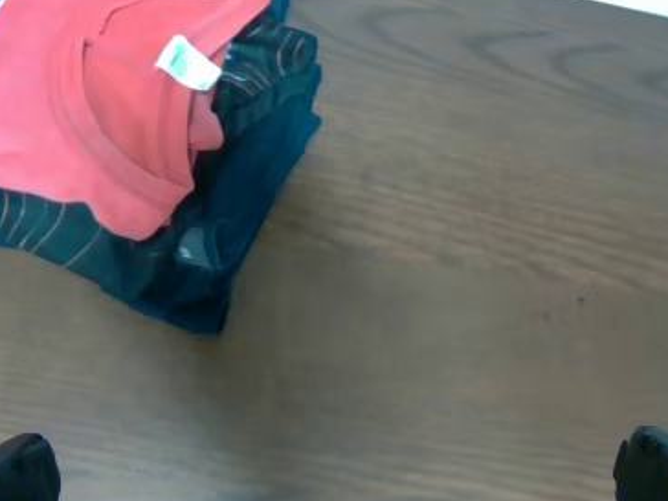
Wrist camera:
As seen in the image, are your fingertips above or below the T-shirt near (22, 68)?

below

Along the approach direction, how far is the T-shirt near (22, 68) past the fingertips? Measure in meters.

roughly 0.288 m

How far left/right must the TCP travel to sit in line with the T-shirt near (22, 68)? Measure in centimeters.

18.6 cm left

